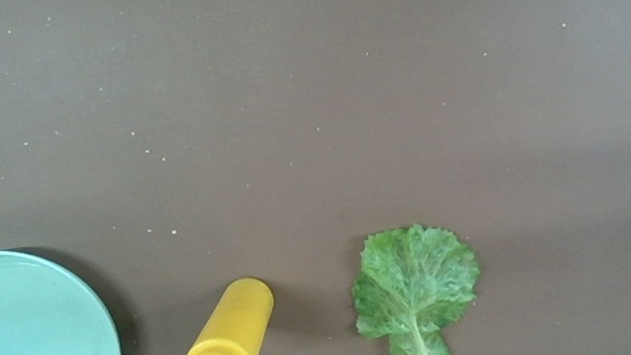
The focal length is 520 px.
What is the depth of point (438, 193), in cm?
47.8
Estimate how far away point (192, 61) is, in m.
0.454
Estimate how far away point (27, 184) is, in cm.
47.2
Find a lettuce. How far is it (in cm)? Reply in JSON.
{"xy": [413, 292], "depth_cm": 47.6}
